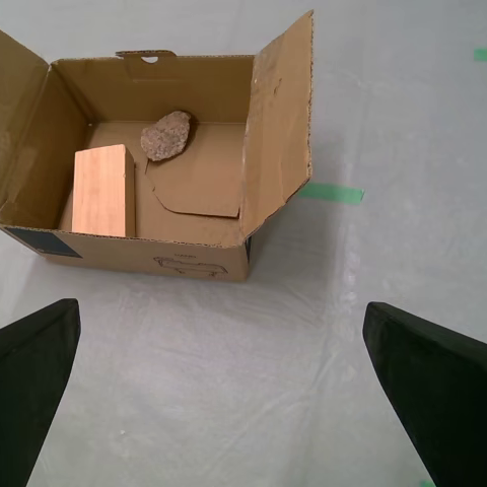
Question: If you stood in front of the camera, facing it, which way, right or left, would you turn your head to look straight at the wooden block near (103, 171)?
Answer: right

Question: For the slowest grab of the rock, should the gripper parked at the left or right edge of the picture be used?
Answer: right

